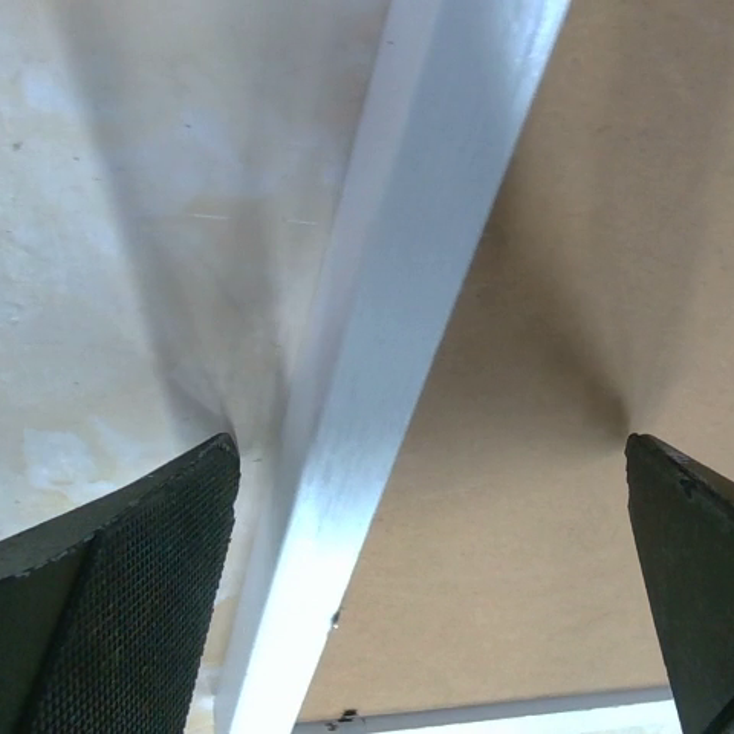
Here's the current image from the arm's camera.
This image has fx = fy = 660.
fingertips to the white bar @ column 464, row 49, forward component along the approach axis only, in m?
Around 0.028 m forward.

